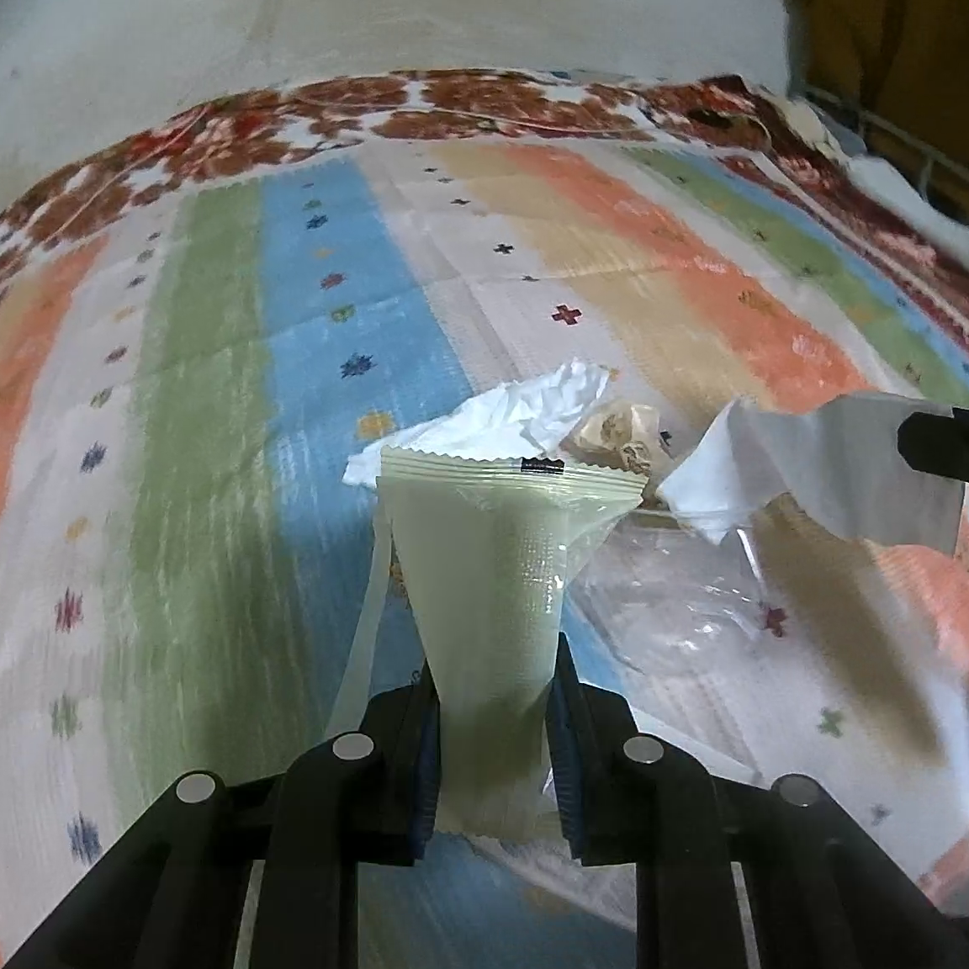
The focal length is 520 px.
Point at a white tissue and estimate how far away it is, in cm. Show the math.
Pixel: (528, 417)
Opposite edges: (343, 478), (603, 392)
Size in the image = sqrt((603 - 343)^2 + (478 - 392)^2) = 274 px
True size: about 14.3 cm
Depth = focal length * true size / size in the image = 520 * 14.3 / 274 = 27.1 cm
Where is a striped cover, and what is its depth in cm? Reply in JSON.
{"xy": [98, 576], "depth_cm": 21.2}
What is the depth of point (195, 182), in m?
0.512
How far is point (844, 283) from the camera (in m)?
0.438
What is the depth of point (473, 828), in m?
0.105
